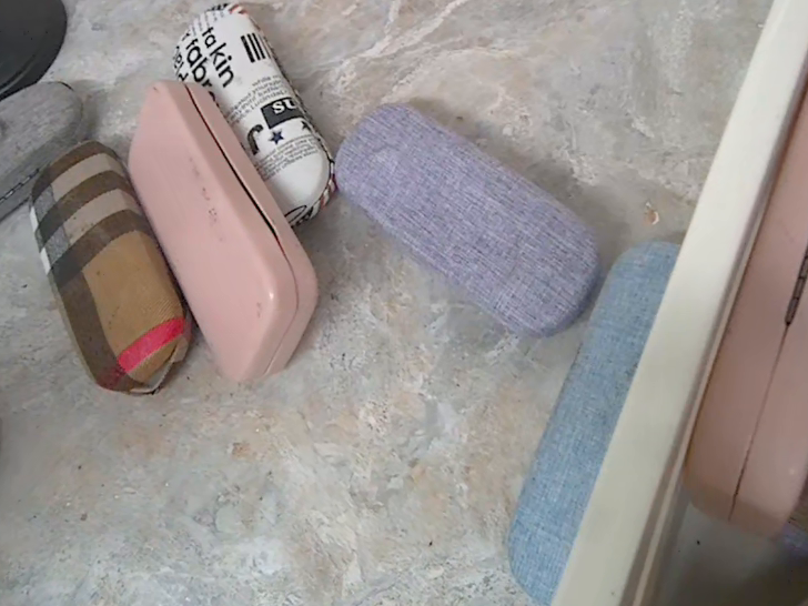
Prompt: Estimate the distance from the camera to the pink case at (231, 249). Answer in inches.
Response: It's 15 inches away.

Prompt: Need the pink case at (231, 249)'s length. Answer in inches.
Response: It's about 7 inches long.

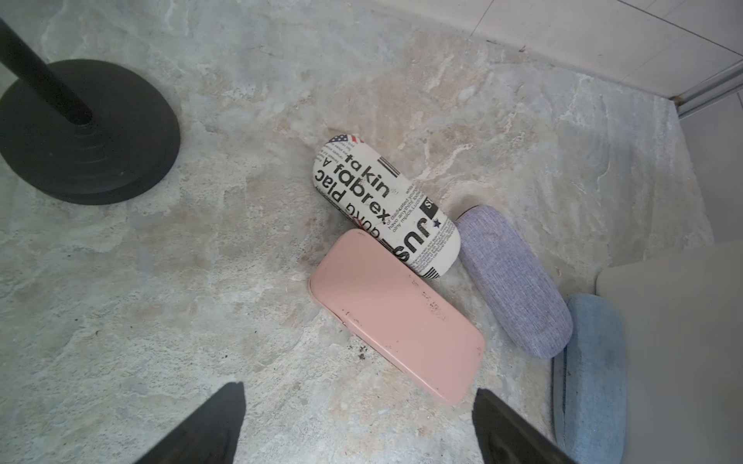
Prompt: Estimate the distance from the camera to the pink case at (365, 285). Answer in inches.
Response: It's 8 inches away.

